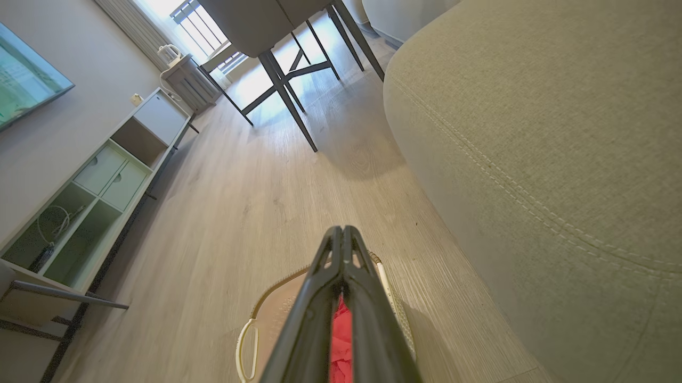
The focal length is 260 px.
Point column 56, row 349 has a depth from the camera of 51.2 inches.
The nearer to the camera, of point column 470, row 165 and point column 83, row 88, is point column 470, row 165.
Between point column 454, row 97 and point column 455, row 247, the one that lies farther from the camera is point column 455, row 247.
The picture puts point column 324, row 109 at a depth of 53.5 inches.
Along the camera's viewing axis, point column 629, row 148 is 6.2 inches out.
